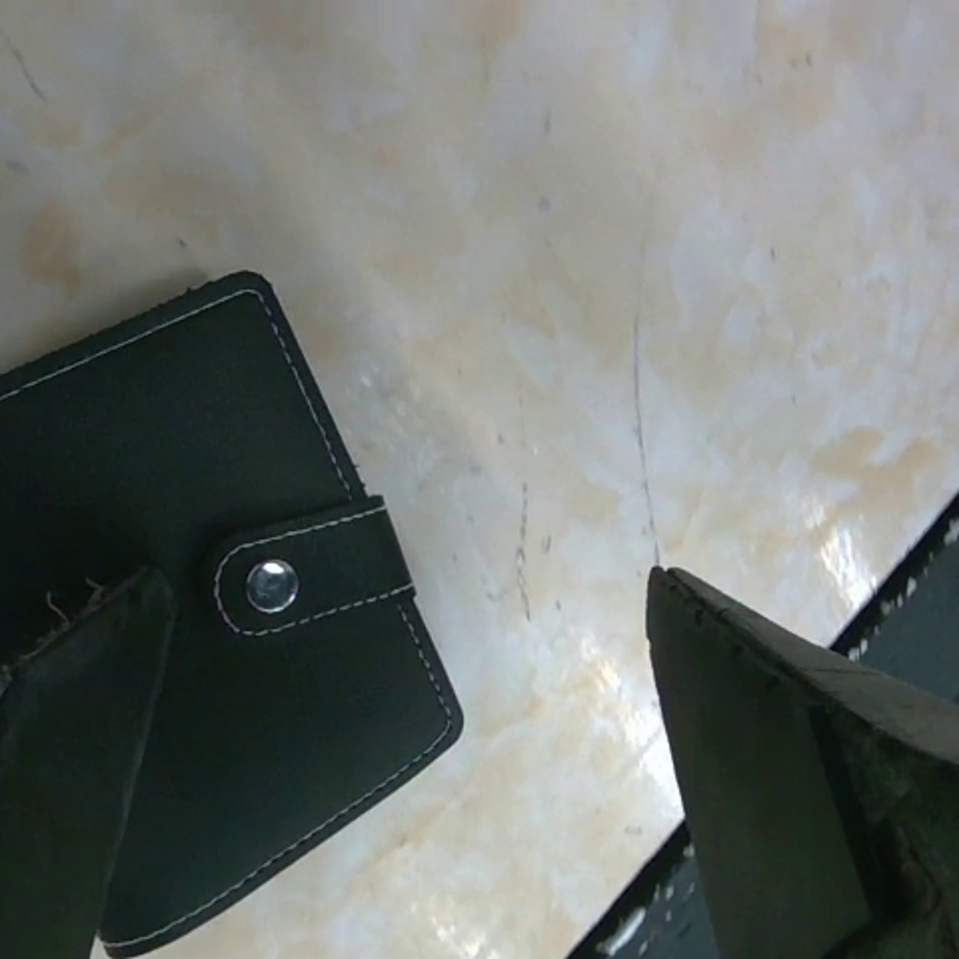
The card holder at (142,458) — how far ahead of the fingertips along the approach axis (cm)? 1.7 cm.
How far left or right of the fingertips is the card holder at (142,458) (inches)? 1.8 in left.
